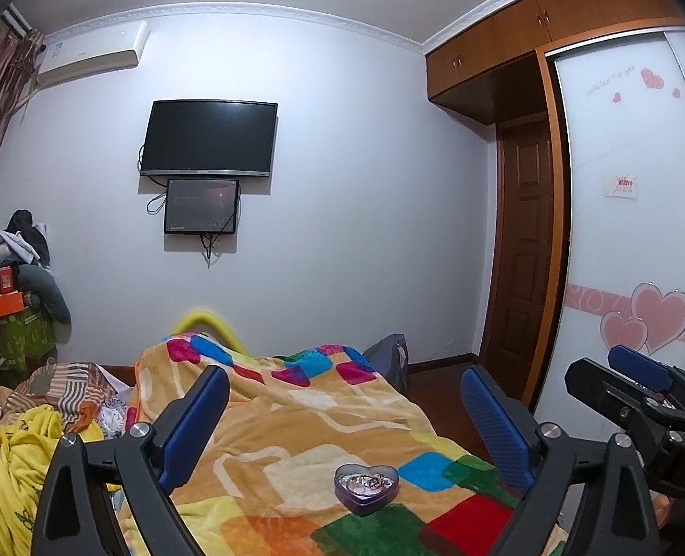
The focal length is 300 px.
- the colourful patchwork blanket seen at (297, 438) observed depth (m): 0.493
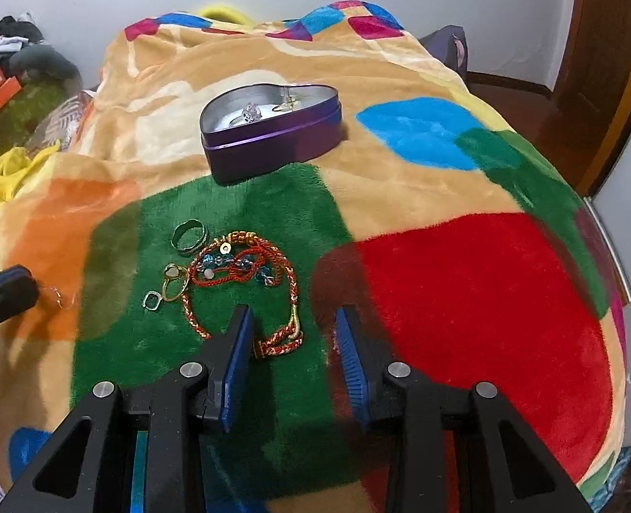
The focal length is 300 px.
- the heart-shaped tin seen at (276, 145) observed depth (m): 0.165
